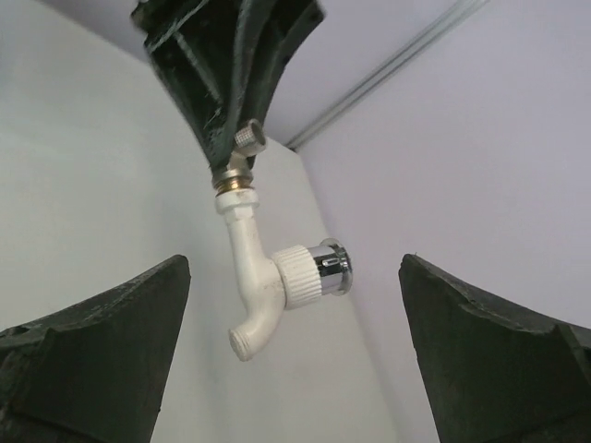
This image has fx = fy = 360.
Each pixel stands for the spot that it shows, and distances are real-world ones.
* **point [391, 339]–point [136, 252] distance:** 54 cm
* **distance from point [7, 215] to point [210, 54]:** 31 cm
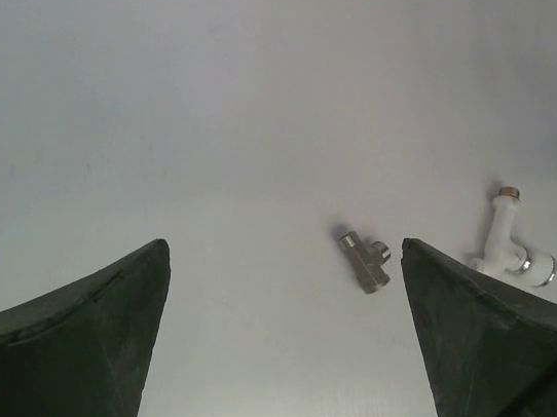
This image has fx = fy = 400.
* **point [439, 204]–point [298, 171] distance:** 16 cm
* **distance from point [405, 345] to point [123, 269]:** 31 cm
